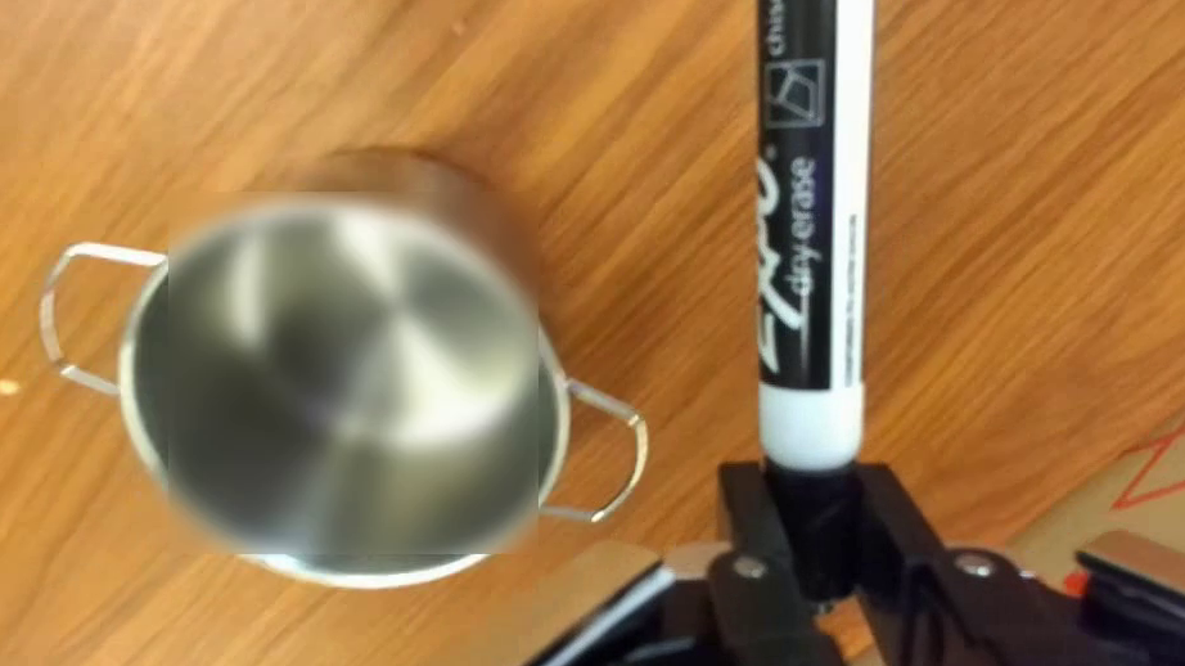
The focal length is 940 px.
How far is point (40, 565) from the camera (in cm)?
30.5
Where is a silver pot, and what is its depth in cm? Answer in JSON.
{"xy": [343, 391], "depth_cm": 28.1}
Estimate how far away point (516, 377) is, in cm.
27.8
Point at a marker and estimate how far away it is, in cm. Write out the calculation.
Location: (824, 343)
Opposite edges: (757, 213), (865, 214)
Size in pixels = √((865 − 757)² + (214 − 213)²) = 108 px
Actual size ≈ 1.6 cm
Depth = focal length × actual size ÷ size in pixels = 940 × 1.6 ÷ 108 = 13.9 cm
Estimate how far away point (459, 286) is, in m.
0.267
